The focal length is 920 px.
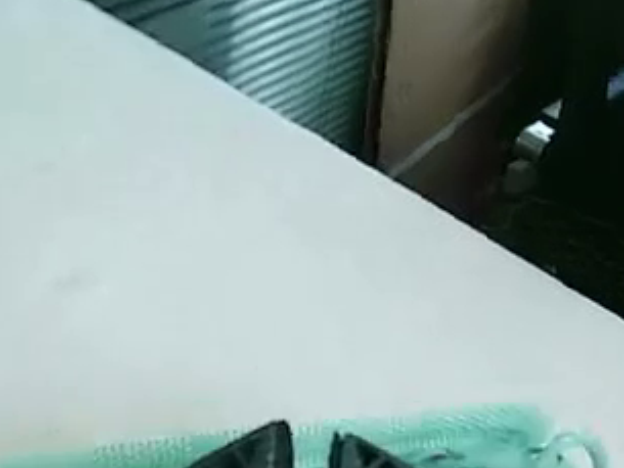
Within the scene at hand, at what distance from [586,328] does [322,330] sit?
144 mm

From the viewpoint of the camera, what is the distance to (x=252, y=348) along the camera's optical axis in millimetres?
460

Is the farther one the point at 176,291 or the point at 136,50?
the point at 136,50

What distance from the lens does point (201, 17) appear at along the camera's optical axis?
1.061 meters

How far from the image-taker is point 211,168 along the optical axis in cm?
57.1

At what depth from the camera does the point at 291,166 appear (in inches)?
22.88

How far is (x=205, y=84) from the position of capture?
645 millimetres

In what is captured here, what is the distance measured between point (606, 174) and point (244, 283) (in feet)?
1.093

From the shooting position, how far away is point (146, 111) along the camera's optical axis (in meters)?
0.611

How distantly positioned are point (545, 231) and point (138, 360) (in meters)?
0.410

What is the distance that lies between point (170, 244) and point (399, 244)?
0.131m

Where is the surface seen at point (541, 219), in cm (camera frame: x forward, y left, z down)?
(75.5, -18.8, -1.2)

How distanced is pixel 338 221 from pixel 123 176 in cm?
13.1

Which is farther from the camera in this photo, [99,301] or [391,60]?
[391,60]

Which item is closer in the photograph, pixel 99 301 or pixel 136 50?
pixel 99 301

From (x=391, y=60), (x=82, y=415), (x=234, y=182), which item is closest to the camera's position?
(x=82, y=415)

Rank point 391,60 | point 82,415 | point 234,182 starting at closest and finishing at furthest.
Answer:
point 82,415, point 234,182, point 391,60

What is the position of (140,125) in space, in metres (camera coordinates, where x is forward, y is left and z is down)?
(0.598, 0.109, -0.069)

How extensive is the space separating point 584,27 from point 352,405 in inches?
13.95

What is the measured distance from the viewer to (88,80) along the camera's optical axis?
0.630 metres

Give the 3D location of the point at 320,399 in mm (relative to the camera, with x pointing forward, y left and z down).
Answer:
(439, -4, 80)

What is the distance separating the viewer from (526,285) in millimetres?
515

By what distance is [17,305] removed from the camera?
0.466m
